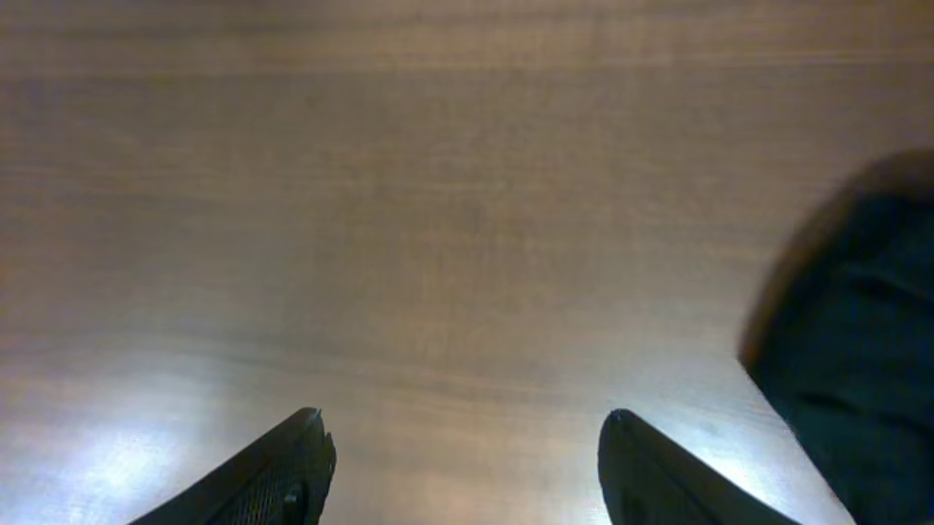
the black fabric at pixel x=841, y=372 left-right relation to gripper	right
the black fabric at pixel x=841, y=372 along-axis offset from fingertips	0.179 metres
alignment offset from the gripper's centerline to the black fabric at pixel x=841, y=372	0.247 metres right, then 0.123 metres down
